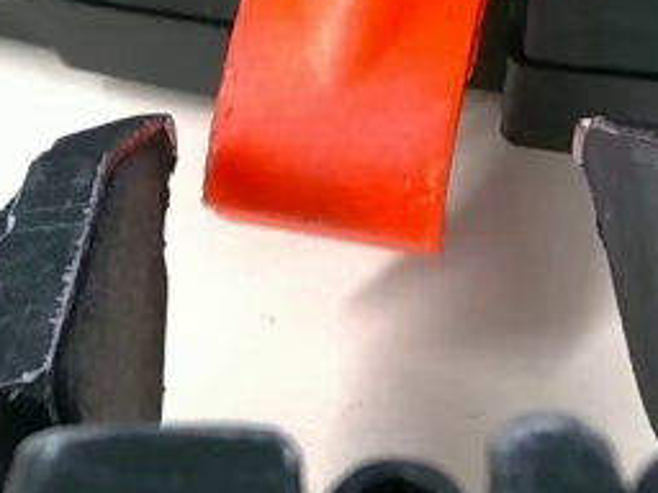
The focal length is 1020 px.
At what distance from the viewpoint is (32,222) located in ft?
0.25

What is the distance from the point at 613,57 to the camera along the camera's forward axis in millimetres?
125

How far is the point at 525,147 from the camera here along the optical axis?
151mm

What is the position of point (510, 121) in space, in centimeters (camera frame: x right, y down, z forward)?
(2.6, -1.8, 14.6)

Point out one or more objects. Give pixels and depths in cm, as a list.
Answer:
- orange latch [350,73]: 11.6 cm

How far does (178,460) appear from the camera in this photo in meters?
0.06

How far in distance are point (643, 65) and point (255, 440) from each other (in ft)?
0.28

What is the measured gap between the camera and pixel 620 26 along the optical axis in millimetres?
121

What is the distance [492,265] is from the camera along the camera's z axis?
0.493 ft

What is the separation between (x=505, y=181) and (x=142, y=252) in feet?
0.23

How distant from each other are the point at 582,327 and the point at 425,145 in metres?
0.04

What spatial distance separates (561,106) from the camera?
138mm

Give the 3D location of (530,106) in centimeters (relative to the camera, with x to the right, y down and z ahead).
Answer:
(2.8, -2.0, 13.9)

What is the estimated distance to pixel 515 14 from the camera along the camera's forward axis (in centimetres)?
12.9
